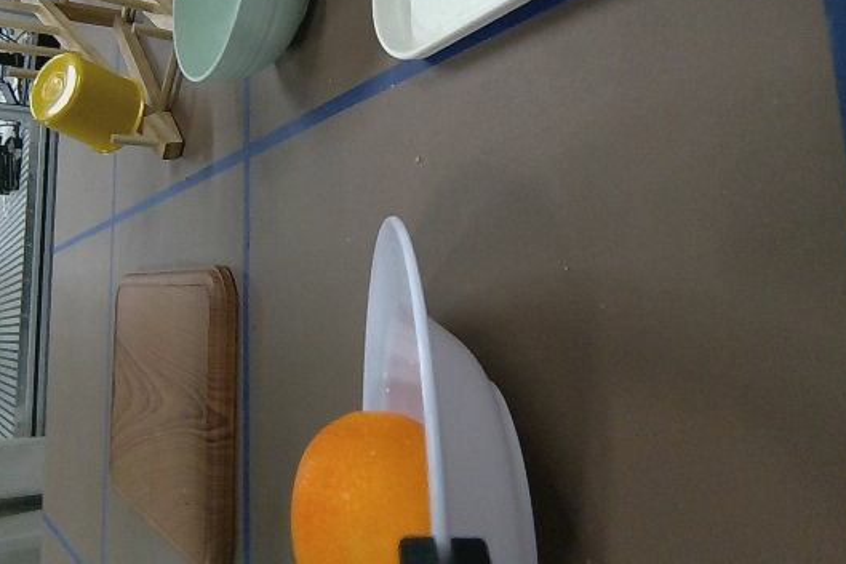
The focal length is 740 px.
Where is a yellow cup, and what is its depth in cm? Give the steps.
Pixel: (83, 101)
Endpoints: (70, 135), (104, 68)
Span in the image = √((104 - 70)² + (135 - 68)²) = 75 px
True span ≈ 6.5 cm
Distance = focal length × true span / span in the image = 740 × 6.5 / 75 = 64.1 cm
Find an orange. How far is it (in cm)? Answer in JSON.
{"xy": [362, 500], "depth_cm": 24.2}
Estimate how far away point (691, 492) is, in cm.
21.2
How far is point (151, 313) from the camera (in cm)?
64.6
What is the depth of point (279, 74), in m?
0.487
